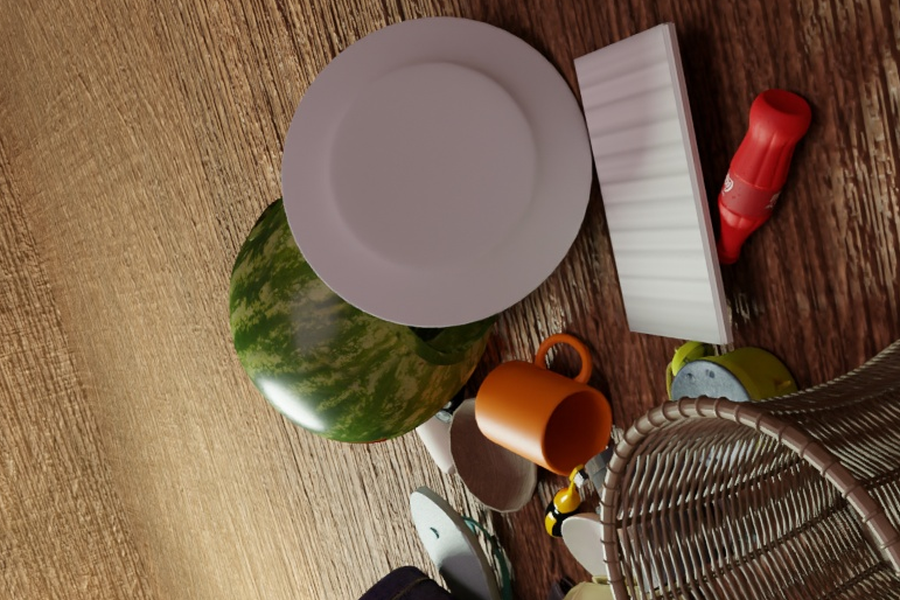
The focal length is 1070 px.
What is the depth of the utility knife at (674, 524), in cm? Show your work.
Opposite edges: (615, 527), (742, 518)
Physical span across the view ~ 10.4 cm
Span in pixels = sqrt((742 - 615)**2 + (527 - 518)**2) = 127 px
Distance = focal length * physical span / span in pixels = 1070 * 10.4 / 127 = 87.6 cm
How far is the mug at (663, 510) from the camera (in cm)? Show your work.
Opposite edges: (592, 461), (757, 460)
Physical span across the view ~ 12.4 cm
Span in pixels = sqrt((757 - 592)**2 + (461 - 460)**2) = 165 px
Distance = focal length * physical span / span in pixels = 1070 * 12.4 / 165 = 80.4 cm
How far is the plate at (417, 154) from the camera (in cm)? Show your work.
Opposite edges: (280, 172), (593, 172)
Physical span across the view ~ 23.9 cm
Span in pixels = 593 - 280 = 313 px
Distance = focal length * physical span / span in pixels = 1070 * 23.9 / 313 = 81.7 cm
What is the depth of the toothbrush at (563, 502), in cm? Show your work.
Opposite edges: (586, 472), (546, 533)
Physical span across the view ~ 6.3 cm
Span in pixels = sqrt((586 - 546)**2 + (533 - 472)**2) = 73 px
Distance = focal length * physical span / span in pixels = 1070 * 6.3 / 73 = 92.3 cm
